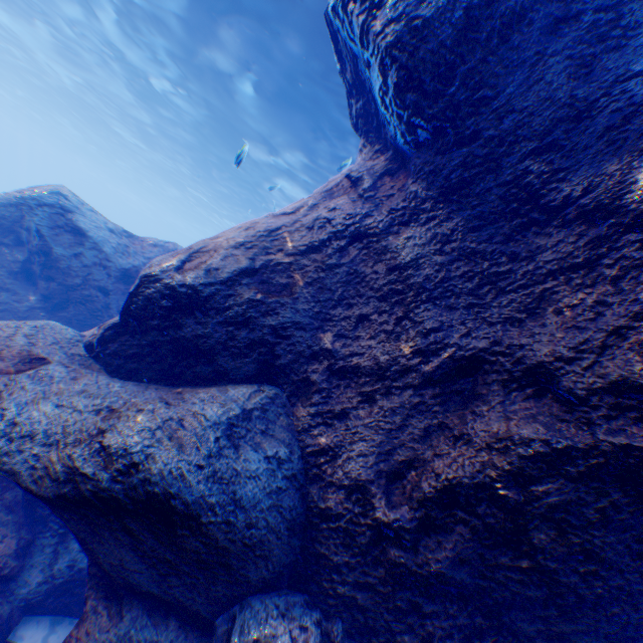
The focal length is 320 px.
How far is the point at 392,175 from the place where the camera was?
164 inches

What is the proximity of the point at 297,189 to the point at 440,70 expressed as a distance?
56.5ft

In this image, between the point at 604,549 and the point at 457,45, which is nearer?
the point at 604,549

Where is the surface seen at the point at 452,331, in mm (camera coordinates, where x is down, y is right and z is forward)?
(97, 1338, 3281)

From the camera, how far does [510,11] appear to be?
2.88m

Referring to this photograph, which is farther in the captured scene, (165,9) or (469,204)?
(165,9)

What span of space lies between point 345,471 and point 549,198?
324 centimetres

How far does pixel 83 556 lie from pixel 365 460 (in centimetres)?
413

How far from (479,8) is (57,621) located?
8.41m

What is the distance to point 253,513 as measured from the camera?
297 cm

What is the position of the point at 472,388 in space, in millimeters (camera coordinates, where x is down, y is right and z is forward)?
(633, 1433, 3047)

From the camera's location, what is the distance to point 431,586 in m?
2.82

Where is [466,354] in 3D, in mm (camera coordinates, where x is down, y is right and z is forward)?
(316, 1404, 3109)

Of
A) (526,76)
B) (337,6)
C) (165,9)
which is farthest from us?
(165,9)

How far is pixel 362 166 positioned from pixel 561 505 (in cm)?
430

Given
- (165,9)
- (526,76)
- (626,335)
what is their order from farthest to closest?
(165,9) → (526,76) → (626,335)

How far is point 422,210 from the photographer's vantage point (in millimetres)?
3680

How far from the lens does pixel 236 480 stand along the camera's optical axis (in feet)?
9.67

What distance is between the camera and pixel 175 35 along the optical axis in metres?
12.3

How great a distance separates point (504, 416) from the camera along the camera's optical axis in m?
2.74

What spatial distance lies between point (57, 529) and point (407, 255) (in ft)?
18.9

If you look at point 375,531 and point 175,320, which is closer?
point 375,531

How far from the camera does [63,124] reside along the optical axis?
3584 centimetres
